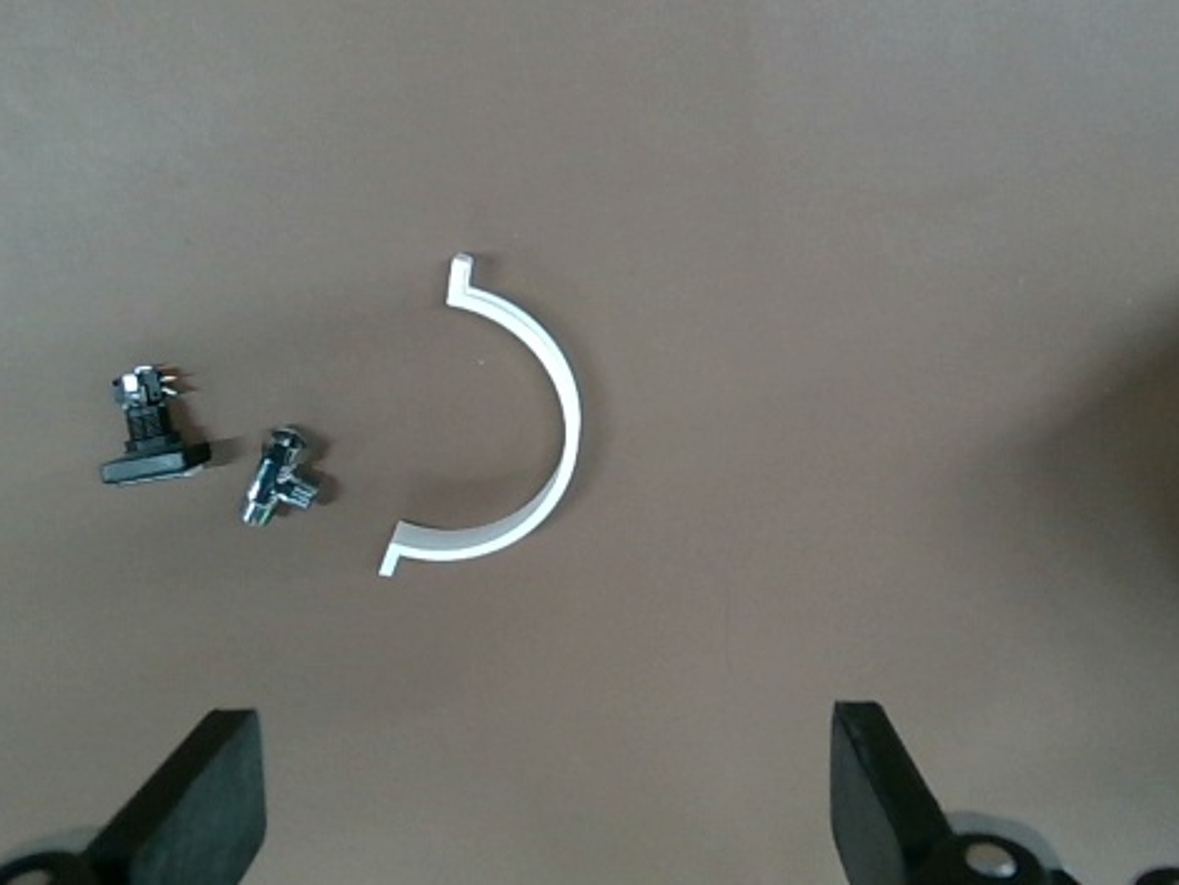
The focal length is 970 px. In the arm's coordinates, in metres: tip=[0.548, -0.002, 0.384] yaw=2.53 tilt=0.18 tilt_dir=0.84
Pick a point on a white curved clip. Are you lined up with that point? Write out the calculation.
White curved clip: at (424, 544)
Where the gripper would land: (608, 288)
Gap right in the picture ≈ -0.112 m
Gap up in the picture ≈ -0.149 m
Picture right, in the arm's axes = (cos(yaw), sin(yaw)) = (cos(2.53), sin(2.53)) = (-0.819, 0.574)
Picture up, in the arm's axes = (-sin(yaw), cos(yaw)) = (-0.574, -0.819)
Move = gap right × picture right + gap up × picture up = -0.112 × (-0.819, 0.574) + (-0.149) × (-0.574, -0.819) = (0.177, 0.058) m
Goal = tip + move = (0.548, -0.002) + (0.177, 0.058) = (0.725, 0.056) m
Distance to move = √(0.177² + 0.058²) = 0.186 m
Lined up (within 0.02 m)? 0.186 ≥ 0.02, so no
